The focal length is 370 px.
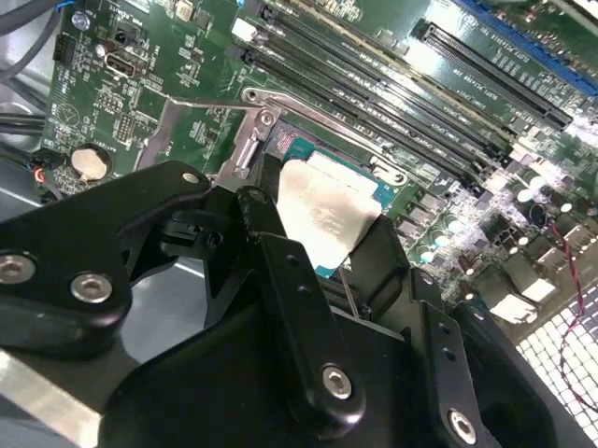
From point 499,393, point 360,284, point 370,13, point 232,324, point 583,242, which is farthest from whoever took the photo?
point 583,242

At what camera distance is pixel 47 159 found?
204 mm

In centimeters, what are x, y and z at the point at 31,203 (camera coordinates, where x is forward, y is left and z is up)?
(22.4, 16.3, 1.2)

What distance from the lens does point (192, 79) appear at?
0.19 metres

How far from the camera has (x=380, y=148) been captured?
204 millimetres

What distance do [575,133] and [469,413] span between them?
19.1 cm

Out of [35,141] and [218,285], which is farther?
[35,141]

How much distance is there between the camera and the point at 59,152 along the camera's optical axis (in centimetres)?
21.4

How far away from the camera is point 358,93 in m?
0.19

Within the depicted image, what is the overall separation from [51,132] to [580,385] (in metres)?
0.32

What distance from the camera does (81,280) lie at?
0.06 m

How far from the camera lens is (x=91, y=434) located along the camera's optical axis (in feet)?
0.17

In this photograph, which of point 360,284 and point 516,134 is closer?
point 360,284

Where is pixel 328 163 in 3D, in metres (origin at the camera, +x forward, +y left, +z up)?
(0.136, -0.011, 0.021)

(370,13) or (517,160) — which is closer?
(370,13)

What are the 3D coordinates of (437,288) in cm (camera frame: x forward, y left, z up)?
(11.8, -4.5, -2.1)

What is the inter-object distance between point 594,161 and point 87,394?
0.835ft

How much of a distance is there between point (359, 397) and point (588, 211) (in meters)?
0.22

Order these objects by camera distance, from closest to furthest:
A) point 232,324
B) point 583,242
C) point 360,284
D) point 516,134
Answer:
point 232,324 < point 360,284 < point 516,134 < point 583,242

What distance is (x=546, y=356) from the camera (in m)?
0.21

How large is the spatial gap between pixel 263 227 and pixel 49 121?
17.8 cm

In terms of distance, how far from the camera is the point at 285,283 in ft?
0.26
